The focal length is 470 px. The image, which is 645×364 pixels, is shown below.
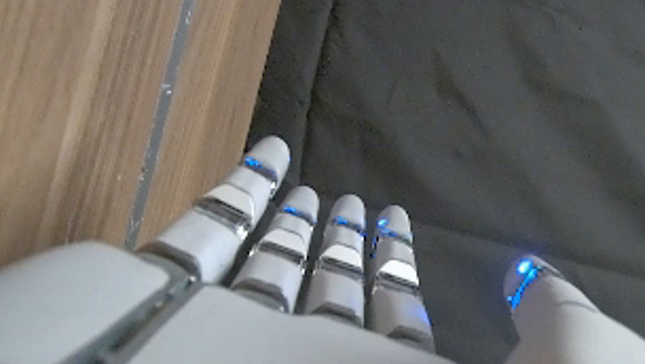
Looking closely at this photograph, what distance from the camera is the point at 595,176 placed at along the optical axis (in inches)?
22.04

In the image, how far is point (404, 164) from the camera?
0.56 metres

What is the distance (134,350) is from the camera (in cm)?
6.6

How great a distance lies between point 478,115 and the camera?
562 millimetres

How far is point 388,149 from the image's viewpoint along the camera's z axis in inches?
21.90

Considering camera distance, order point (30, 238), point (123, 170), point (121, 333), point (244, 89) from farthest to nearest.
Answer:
1. point (244, 89)
2. point (123, 170)
3. point (30, 238)
4. point (121, 333)

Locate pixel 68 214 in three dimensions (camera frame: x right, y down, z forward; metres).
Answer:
(-0.098, 0.013, 0.214)

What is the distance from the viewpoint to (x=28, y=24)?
0.539 ft

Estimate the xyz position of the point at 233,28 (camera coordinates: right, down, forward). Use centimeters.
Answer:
(-6.3, -10.8, 38.8)

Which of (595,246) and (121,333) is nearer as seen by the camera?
(121,333)

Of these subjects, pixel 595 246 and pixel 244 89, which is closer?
pixel 244 89

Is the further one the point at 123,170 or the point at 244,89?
the point at 244,89

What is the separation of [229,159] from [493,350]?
1.207 feet

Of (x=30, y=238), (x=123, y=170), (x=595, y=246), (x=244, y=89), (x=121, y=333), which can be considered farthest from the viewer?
(x=595, y=246)

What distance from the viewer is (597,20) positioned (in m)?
0.58

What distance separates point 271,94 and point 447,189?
0.23 metres

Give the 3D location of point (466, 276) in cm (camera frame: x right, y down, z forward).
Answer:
(17.7, 10.7, 54.7)

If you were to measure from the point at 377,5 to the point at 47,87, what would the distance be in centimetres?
45.1

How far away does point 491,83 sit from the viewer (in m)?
0.56

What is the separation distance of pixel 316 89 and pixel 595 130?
36.6 centimetres

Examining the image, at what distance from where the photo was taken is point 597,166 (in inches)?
22.09

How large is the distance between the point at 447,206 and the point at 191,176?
0.30 meters

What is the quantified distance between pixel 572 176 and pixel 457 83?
0.19 m
